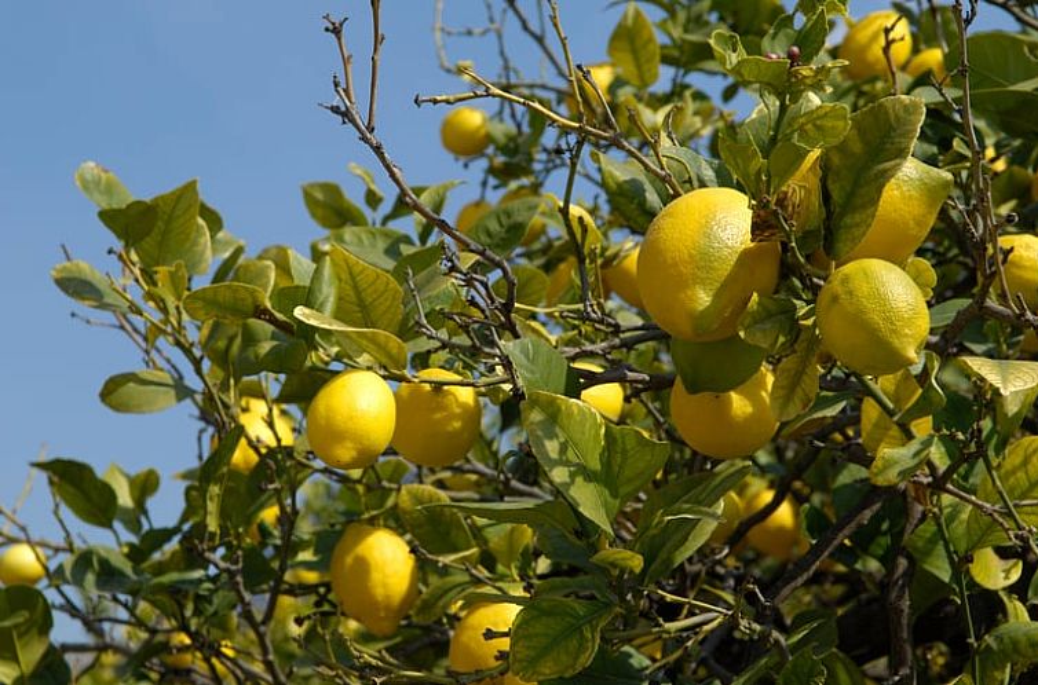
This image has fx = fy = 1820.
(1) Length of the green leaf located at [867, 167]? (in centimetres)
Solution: 9.2 cm
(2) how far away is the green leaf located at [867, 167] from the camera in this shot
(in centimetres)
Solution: 96.1 cm
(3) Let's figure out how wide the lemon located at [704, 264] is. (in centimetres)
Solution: 7.4 cm
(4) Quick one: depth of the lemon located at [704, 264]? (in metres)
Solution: 0.953 m
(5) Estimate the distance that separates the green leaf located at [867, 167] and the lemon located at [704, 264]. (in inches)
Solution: 4.0 in
